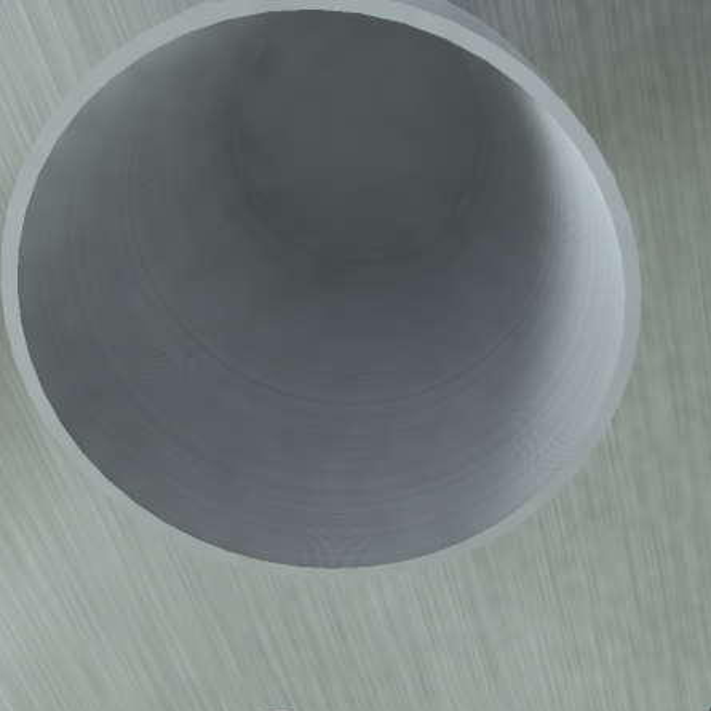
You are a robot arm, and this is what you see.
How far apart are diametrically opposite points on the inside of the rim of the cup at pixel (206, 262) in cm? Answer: 8.5 centimeters
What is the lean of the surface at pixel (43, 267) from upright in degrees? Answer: 1 deg
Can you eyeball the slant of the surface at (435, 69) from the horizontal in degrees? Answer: 0 deg
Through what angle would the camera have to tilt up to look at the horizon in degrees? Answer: 64 deg
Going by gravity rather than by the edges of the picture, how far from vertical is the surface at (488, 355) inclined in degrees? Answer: 6 deg
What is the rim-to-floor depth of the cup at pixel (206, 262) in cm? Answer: 11.3 centimeters
